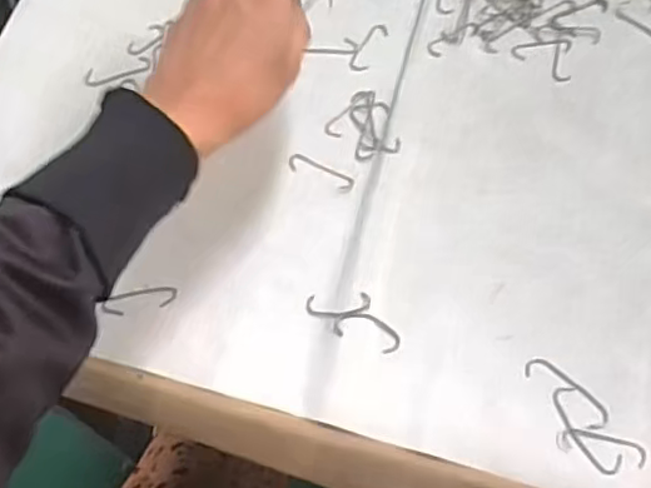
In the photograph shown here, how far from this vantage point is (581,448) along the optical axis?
0.40m

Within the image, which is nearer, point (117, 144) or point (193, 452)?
point (117, 144)

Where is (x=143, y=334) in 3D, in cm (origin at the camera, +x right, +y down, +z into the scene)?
(-10.0, 5.0, 40.9)

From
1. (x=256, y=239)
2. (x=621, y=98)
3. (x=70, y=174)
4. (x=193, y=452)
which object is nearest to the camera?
(x=70, y=174)

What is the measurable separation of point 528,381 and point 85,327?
9.43 inches

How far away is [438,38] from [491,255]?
0.16m

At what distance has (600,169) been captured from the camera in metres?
0.47

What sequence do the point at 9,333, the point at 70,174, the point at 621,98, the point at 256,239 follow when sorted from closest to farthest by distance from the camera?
the point at 9,333
the point at 70,174
the point at 256,239
the point at 621,98

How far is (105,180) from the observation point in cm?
33.7

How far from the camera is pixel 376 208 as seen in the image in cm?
44.7

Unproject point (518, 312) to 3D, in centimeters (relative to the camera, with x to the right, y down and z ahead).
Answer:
(10.9, 3.9, 43.0)

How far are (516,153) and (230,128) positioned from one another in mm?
195

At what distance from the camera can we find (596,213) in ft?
1.50

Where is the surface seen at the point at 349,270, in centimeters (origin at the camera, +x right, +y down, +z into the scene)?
(1.4, 1.5, 43.1)

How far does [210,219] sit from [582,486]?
0.810 feet

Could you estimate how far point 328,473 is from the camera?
40.2 centimetres

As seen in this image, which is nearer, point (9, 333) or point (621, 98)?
point (9, 333)

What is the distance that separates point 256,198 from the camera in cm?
44.4

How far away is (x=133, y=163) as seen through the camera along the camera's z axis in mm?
343

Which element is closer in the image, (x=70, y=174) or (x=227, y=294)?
(x=70, y=174)

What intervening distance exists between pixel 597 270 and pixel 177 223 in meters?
0.25

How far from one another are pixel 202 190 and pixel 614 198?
24.8cm

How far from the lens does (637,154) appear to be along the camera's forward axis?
47.7 centimetres
